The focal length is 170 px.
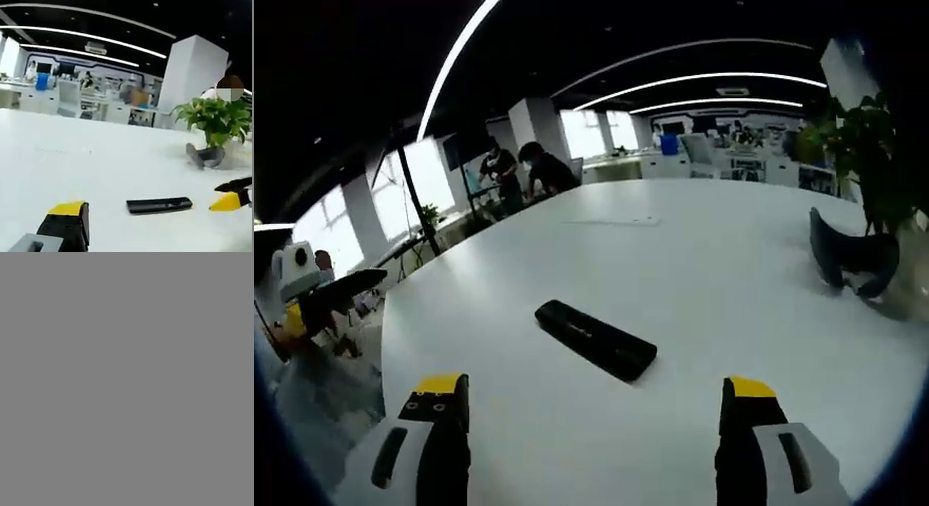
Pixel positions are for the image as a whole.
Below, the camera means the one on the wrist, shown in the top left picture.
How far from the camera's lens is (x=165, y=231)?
261 mm

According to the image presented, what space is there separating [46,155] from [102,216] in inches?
12.20

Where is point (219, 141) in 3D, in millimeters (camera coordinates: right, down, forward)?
(383, 69, 608)

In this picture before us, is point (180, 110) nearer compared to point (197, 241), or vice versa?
point (197, 241)

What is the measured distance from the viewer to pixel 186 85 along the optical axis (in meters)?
2.85

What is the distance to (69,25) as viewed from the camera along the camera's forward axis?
12.604ft

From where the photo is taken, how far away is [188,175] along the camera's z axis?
0.52 m

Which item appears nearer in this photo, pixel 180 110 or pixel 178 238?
pixel 178 238

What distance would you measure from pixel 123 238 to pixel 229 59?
3982 mm

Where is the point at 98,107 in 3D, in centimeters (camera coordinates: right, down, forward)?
(-51.2, -33.2, 300.4)

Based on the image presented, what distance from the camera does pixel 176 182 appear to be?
0.46m

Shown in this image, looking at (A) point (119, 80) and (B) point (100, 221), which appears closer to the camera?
(B) point (100, 221)

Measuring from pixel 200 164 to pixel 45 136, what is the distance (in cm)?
64.7

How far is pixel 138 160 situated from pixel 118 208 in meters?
0.29

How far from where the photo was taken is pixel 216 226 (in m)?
0.27

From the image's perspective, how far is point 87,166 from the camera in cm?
48.9

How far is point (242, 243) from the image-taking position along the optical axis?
0.657 ft
